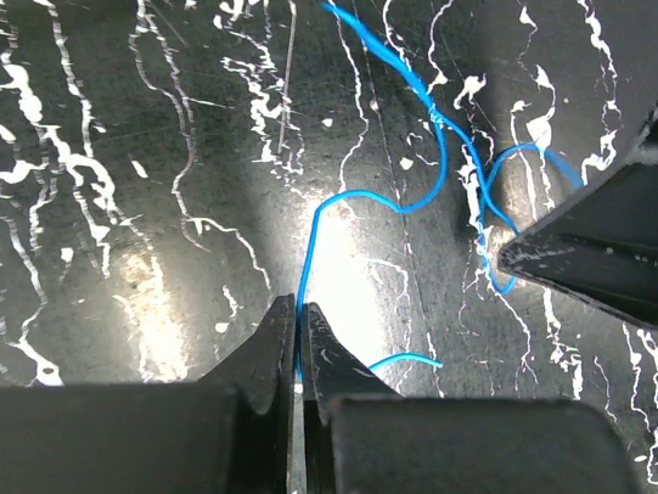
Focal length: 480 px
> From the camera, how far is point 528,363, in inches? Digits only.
11.5
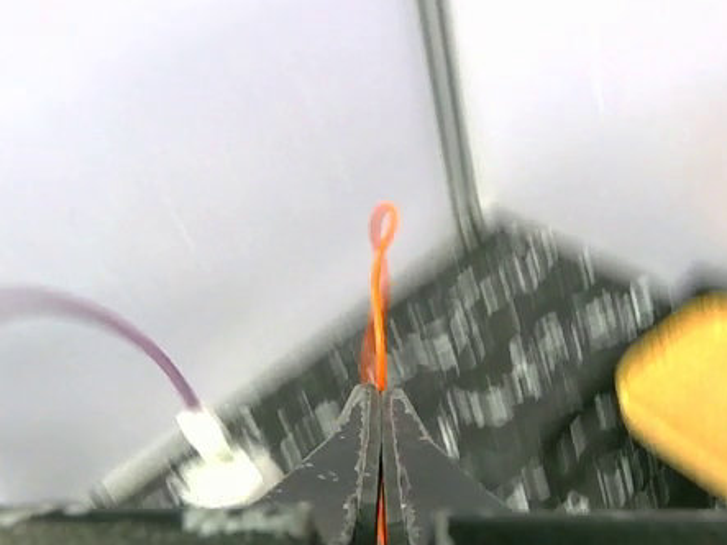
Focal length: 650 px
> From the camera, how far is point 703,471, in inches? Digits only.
20.6
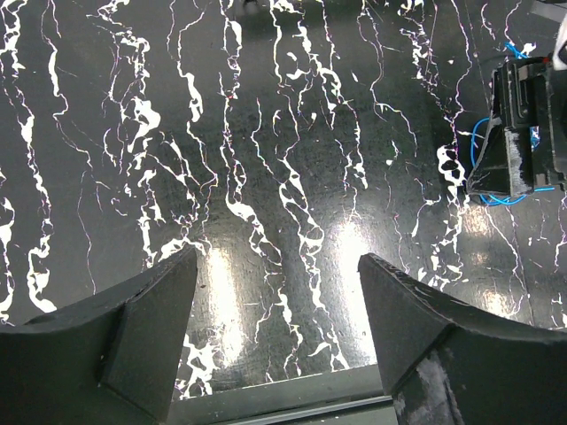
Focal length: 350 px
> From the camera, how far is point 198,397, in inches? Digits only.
13.5
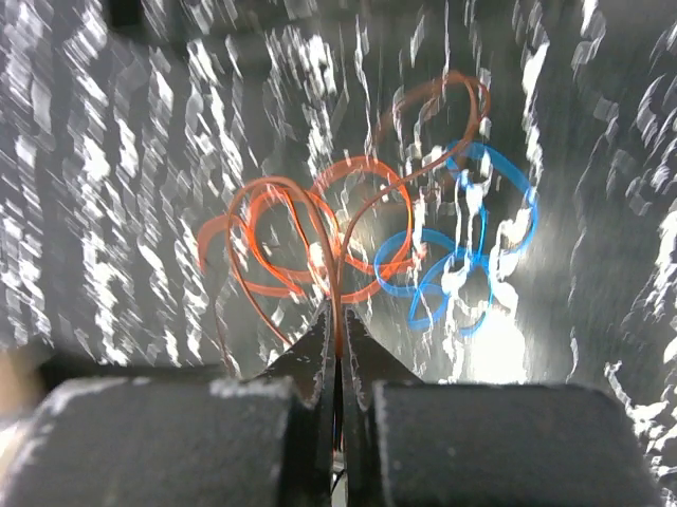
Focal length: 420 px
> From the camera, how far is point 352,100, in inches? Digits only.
14.8
